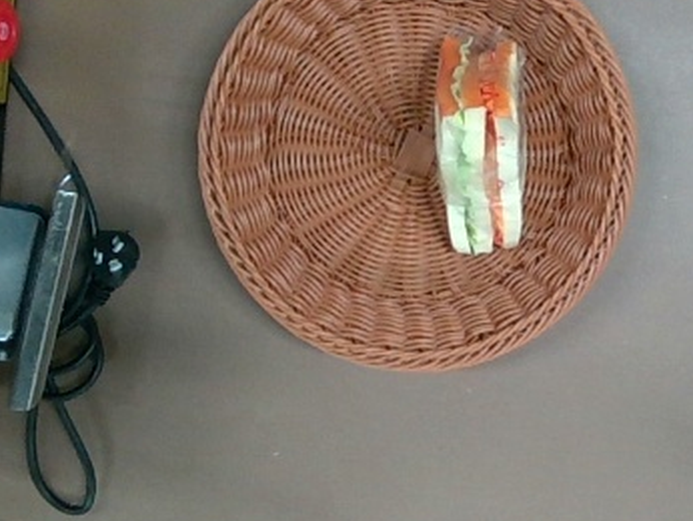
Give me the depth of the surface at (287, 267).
About 56 cm.
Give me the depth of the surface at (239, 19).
About 56 cm.
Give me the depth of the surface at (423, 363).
About 54 cm.
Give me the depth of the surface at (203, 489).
About 63 cm.
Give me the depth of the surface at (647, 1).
About 53 cm.
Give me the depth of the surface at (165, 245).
About 60 cm.
